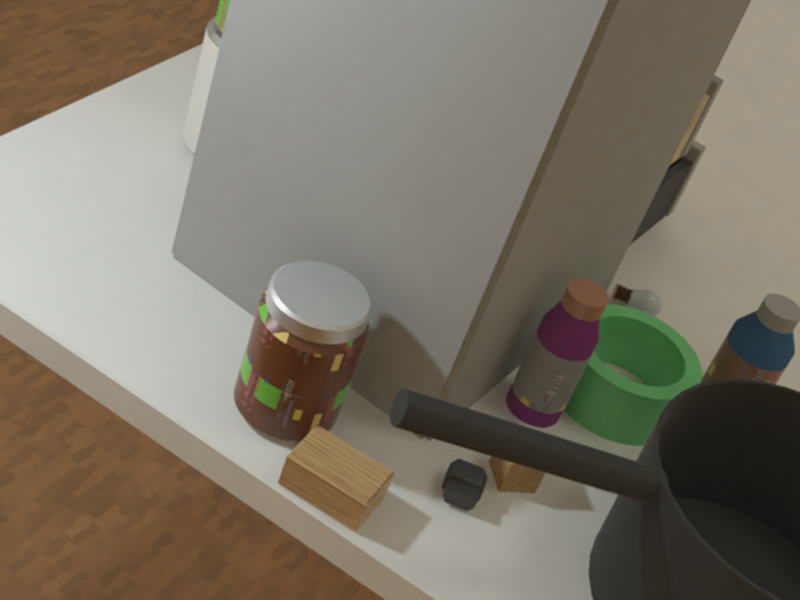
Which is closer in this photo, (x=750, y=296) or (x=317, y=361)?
(x=317, y=361)

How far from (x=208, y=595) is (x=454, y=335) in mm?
880

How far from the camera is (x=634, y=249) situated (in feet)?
3.90

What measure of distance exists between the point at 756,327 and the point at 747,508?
134mm

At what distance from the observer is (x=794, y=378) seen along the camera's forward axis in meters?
1.11

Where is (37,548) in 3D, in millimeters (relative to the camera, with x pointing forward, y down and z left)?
(1617, 299, 436)

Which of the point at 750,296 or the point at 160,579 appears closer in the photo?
the point at 750,296

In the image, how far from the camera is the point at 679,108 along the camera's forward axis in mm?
966

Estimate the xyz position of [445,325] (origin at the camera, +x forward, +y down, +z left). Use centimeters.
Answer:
(87.0, 1.6, -2.9)

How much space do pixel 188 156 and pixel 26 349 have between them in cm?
25.2

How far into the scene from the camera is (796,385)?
1.10m

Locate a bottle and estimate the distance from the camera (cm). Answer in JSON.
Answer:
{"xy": [558, 355], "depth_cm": 92.6}

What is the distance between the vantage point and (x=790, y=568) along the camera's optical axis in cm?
92.4

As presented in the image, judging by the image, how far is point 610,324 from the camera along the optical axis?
40.21 inches

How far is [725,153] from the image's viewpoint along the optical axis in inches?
54.35

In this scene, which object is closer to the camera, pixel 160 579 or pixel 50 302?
pixel 50 302

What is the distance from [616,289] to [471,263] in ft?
0.97

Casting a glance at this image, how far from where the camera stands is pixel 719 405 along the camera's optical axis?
0.89 metres
